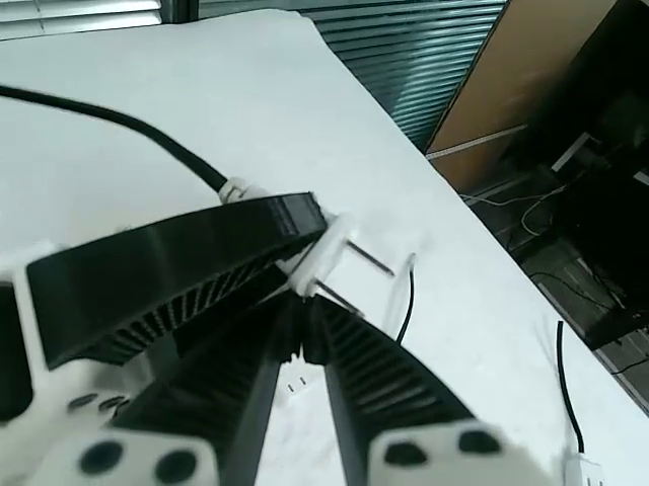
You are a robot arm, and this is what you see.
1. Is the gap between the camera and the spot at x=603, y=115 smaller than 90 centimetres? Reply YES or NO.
NO.
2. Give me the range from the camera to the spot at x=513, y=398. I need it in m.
0.447
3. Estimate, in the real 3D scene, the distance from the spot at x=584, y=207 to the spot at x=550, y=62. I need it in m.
0.538
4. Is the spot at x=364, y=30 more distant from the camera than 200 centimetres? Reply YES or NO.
NO.
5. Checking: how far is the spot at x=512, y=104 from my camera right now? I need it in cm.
146.7
